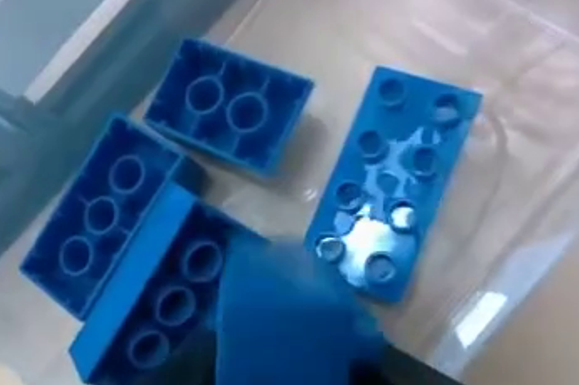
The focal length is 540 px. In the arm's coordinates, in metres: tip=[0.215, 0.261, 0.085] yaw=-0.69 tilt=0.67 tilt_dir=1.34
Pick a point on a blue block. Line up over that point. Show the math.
Blue block: pixel (276, 377)
Spot straight below the gripper: (277, 356)
Gap right in the picture ≈ 0.007 m
Gap up in the picture ≈ -0.005 m
Picture right, in the arm's axes = (cos(yaw), sin(yaw)) = (cos(-0.69), sin(-0.69)) = (0.771, -0.637)
Picture up, in the arm's axes = (-sin(yaw), cos(yaw)) = (0.637, 0.771)
Move = gap right × picture right + gap up × picture up = 0.007 × (0.771, -0.637) + (-0.005) × (0.637, 0.771) = (0.002, -0.008) m
Target = tip + move = (0.215, 0.261) + (0.002, -0.008) = (0.217, 0.253) m
Length of the move = √(0.002² + (-0.008)²) = 0.008 m
Lined up before moving (within 0.02 m)? 0.008 < 0.02, so yes
